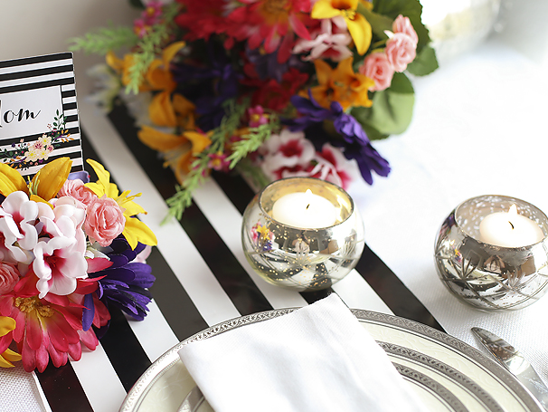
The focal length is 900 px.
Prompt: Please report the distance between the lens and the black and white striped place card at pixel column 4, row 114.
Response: approximately 566 millimetres

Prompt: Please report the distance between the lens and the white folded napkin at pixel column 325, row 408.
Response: approximately 504 millimetres

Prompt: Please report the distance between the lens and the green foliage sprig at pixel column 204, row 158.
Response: approximately 735 millimetres

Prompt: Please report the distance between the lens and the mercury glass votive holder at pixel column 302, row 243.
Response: approximately 589 millimetres

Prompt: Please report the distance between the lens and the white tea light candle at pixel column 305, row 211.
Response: approximately 604 millimetres

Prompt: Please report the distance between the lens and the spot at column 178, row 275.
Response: approximately 660 millimetres

